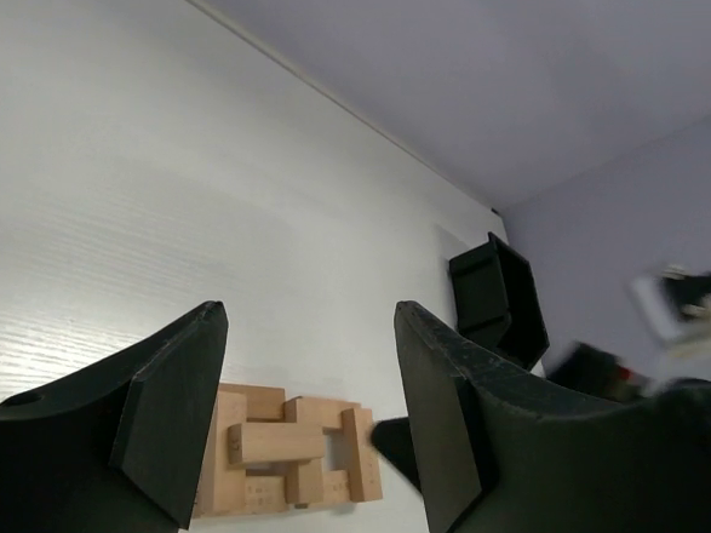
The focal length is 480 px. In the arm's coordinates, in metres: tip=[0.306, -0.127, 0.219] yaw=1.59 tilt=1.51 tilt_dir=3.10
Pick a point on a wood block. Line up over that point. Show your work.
Wood block: pixel (254, 441)
Where the gripper would land: (66, 435)
Gap right in the image ≈ 0.106 m
Gap up in the image ≈ 0.007 m
Image right, in the arm's axes = (cos(yaw), sin(yaw)) = (cos(1.59), sin(1.59)) = (-0.019, 1.000)
Image up, in the arm's axes = (-sin(yaw), cos(yaw)) = (-1.000, -0.019)
Move = gap right * image right + gap up * image up = 0.106 * (-0.019, 1.000) + 0.007 * (-1.000, -0.019) = (-0.009, 0.106) m
New position = tip + move = (0.306, -0.127) + (-0.009, 0.106) = (0.297, -0.021) m
Length of the move = sqrt((-0.009)^2 + 0.106^2) = 0.106 m
Lined up before the move (within 0.02 m)? 0.106 >= 0.02, so no
